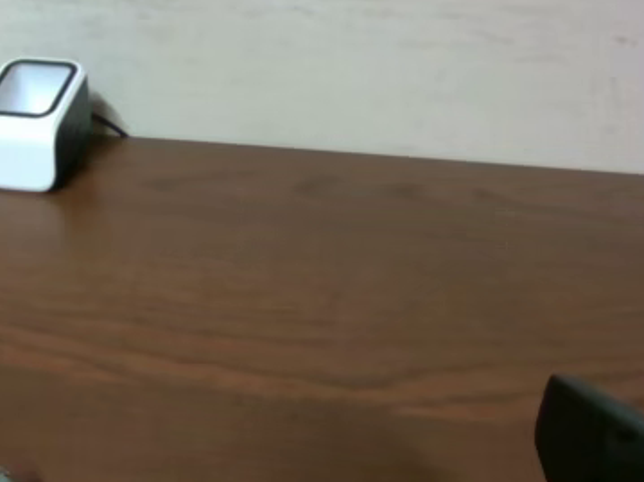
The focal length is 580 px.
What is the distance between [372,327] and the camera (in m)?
0.38

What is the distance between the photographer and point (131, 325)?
0.35 meters

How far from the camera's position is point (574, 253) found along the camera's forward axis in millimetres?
478

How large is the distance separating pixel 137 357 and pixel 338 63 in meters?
0.35

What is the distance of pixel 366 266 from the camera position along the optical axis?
43.3 cm

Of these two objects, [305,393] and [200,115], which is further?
[200,115]

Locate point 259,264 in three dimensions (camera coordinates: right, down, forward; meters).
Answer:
(-0.047, 0.017, 0.420)

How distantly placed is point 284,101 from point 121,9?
18.0 cm

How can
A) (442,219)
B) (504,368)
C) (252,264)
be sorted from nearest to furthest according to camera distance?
1. (504,368)
2. (252,264)
3. (442,219)

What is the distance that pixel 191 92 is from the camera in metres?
0.57

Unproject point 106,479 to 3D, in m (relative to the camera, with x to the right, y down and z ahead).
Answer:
(-0.100, 0.111, 0.260)

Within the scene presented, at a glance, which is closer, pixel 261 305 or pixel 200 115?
pixel 261 305

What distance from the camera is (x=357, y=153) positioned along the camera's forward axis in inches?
23.79

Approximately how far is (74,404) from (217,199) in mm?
240

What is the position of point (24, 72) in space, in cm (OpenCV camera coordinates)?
(-27.1, -15.4, 49.2)

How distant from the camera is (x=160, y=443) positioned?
0.920ft

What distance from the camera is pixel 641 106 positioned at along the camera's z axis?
1.927ft

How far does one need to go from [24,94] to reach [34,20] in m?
0.11

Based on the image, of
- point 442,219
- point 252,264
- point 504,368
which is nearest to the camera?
point 504,368

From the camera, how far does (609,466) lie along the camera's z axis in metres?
0.09

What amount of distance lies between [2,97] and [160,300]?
256mm

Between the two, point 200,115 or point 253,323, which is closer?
point 253,323

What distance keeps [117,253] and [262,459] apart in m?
0.20
